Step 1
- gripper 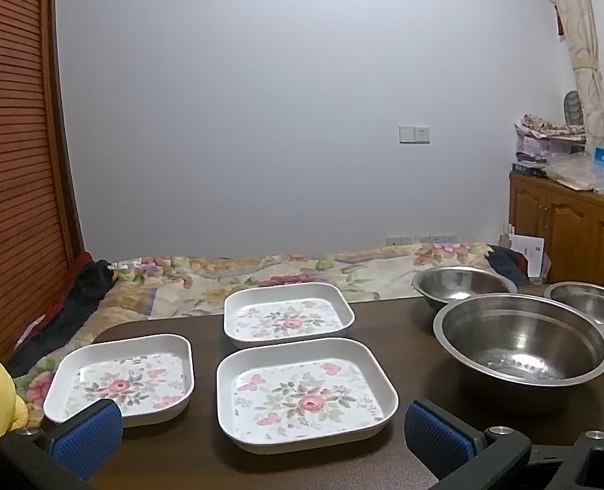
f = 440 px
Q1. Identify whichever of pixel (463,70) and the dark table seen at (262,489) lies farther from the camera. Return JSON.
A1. {"result": "pixel (463,70)"}

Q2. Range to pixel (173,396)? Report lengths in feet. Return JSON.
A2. {"result_ft": 1.2}

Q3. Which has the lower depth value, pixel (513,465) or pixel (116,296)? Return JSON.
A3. {"result": "pixel (513,465)"}

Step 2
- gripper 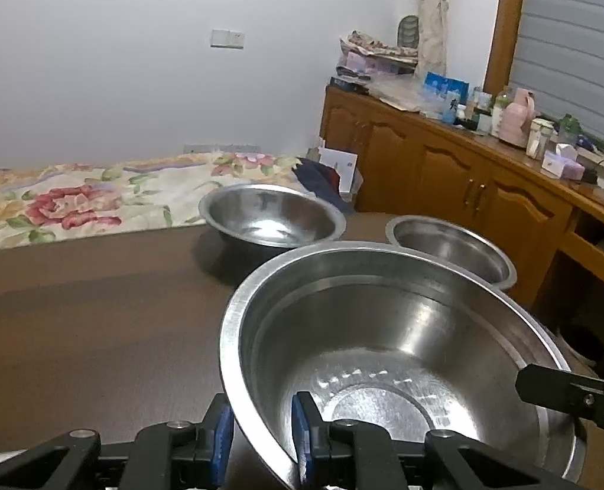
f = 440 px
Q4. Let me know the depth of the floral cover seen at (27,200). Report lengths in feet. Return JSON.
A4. {"result_ft": 3.3}

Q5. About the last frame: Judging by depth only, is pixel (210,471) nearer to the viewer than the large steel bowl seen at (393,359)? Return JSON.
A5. {"result": true}

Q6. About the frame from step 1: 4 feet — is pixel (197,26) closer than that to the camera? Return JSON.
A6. {"result": false}

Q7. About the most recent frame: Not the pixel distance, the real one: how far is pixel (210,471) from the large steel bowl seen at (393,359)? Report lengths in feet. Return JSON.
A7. {"result_ft": 0.5}

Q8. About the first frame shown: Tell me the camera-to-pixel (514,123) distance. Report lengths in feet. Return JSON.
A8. {"result_ft": 7.2}

